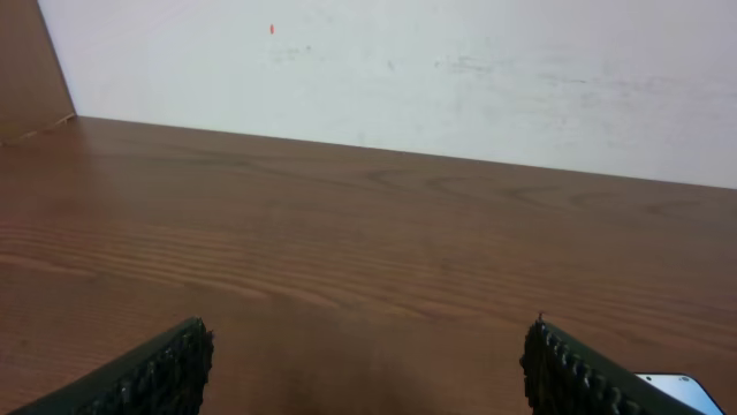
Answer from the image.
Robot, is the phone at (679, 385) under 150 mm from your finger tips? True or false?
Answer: false
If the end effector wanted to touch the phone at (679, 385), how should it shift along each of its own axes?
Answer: right 232 mm / down 170 mm / forward 121 mm
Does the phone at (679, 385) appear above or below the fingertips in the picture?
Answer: below
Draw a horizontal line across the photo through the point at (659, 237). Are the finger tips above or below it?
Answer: below
